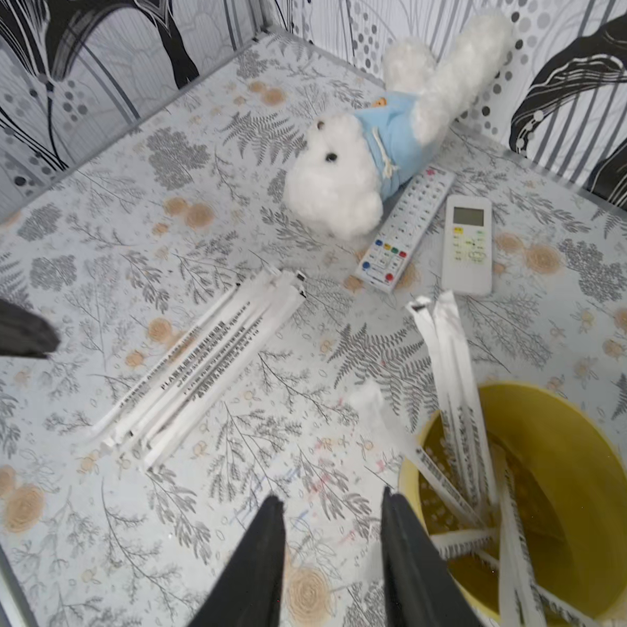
Operator: To crop the soft toy at pixel (371, 147) out of this picture while leaving the yellow cup at pixel (576, 499) in, which edge, right or left, should the crop come from?
Robot: left
Operator: If the gripper pushed the yellow cup at pixel (576, 499) sideways away from itself, which way would the yellow cup at pixel (576, 499) slide, right or left, from the camera's view?
Robot: right
Operator: After rotating the image 180 degrees, would the soft toy at pixel (371, 147) be shown lower than the yellow cup at pixel (576, 499)?
Robot: yes
Operator: If you set aside whichever of the soft toy at pixel (371, 147) and the yellow cup at pixel (576, 499) is farther from the camera, is the soft toy at pixel (371, 147) what remains?
Robot: no
